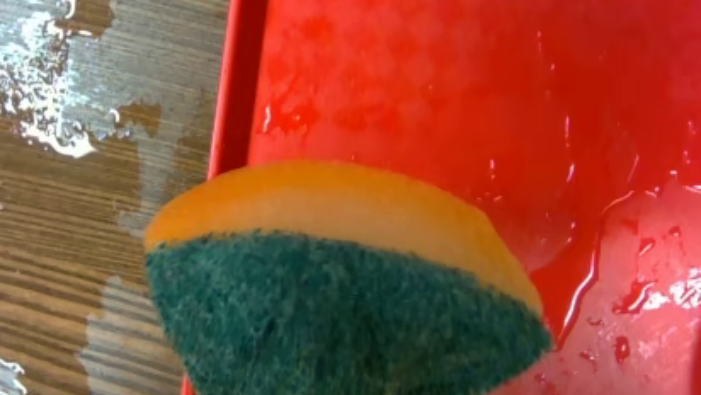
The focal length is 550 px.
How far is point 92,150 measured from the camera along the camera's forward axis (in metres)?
0.222

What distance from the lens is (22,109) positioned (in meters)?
0.217

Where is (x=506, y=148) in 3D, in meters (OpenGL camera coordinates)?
(0.066, 0.021, -0.244)

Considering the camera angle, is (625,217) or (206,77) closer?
(206,77)

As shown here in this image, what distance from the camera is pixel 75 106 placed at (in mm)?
220

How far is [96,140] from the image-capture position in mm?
222

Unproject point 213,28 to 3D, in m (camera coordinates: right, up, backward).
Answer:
(-0.057, 0.070, -0.227)

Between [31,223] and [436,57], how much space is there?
0.601 feet

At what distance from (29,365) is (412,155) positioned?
0.185 m

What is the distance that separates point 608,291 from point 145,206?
0.205 m

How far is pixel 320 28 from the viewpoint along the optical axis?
9.12 inches

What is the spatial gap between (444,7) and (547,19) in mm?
45

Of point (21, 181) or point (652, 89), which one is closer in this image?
point (21, 181)

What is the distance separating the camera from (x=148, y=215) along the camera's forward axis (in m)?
0.226

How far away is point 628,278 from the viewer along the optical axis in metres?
0.253

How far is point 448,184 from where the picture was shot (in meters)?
0.241

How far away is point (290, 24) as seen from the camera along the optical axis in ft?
0.754

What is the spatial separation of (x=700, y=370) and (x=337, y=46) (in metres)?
0.219

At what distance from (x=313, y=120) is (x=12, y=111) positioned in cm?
12.3

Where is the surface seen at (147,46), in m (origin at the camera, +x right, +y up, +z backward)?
(-0.084, 0.062, -0.224)

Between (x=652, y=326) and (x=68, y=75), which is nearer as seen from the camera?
(x=68, y=75)
